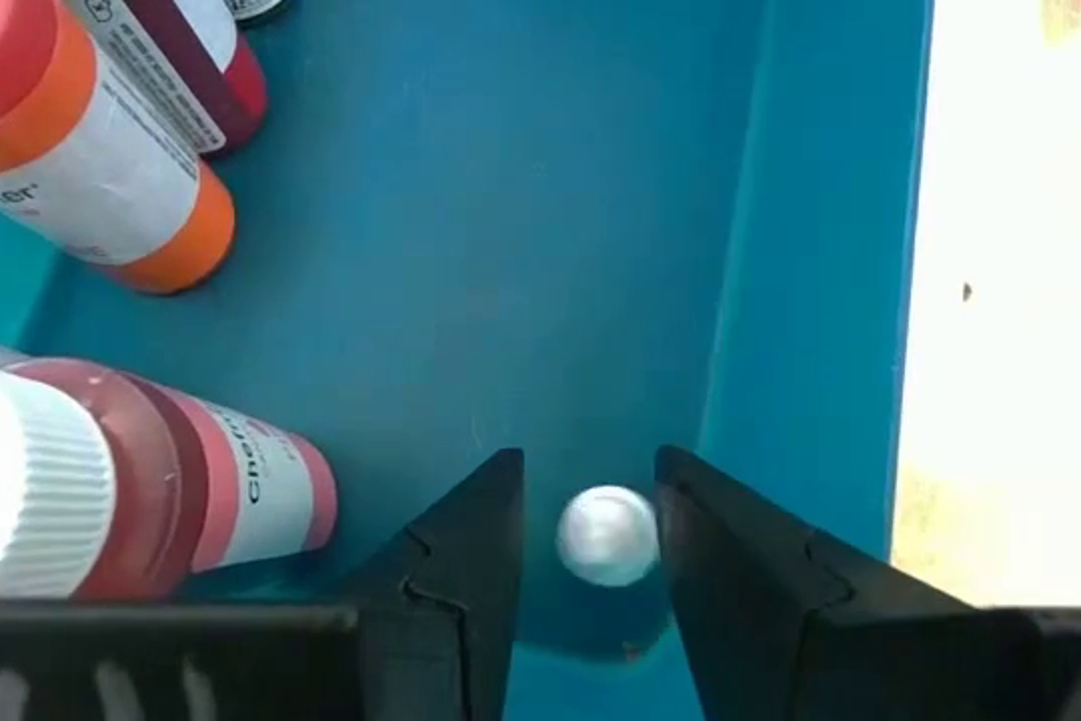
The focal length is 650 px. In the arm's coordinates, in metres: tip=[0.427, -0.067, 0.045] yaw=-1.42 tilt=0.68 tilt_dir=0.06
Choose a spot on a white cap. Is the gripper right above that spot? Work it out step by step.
White cap: at (605, 535)
Where the gripper would land: (591, 483)
Error right in the image ≈ 0.003 m
Error up in the image ≈ -0.009 m
Image right, in the arm's axes = (cos(yaw), sin(yaw)) = (cos(-1.42), sin(-1.42)) = (0.150, -0.989)
Image up, in the arm's axes = (-sin(yaw), cos(yaw)) = (0.989, 0.150)
Move = error right · image right + error up · image up = 0.003 · (0.150, -0.989) + (-0.009) · (0.989, 0.150) = (-0.008, -0.004) m
Goal = tip + move = (0.427, -0.067) + (-0.008, -0.004) = (0.419, -0.071) m
Distance to move = √((-0.008)² + (-0.004)²) = 0.009 m
Lined up (within 0.02 m)? 0.009 < 0.02, so yes
